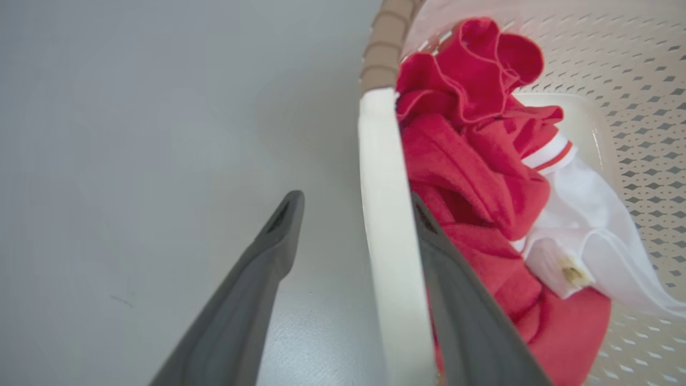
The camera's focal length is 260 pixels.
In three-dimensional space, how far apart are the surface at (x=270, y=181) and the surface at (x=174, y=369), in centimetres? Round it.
17 cm
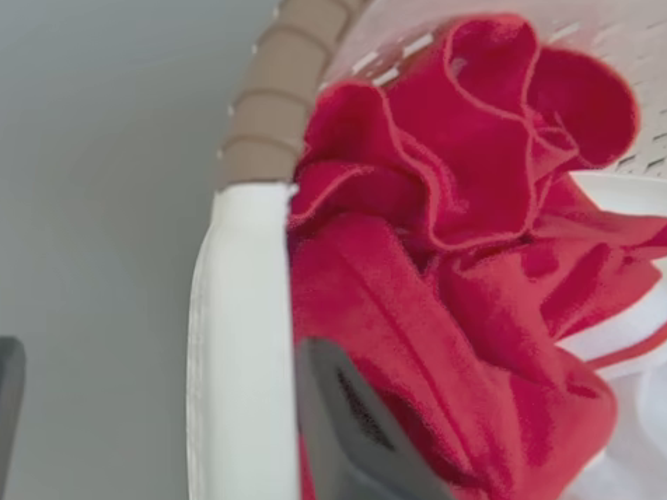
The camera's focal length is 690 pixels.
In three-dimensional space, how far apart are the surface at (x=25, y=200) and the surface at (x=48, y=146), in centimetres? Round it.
2 cm
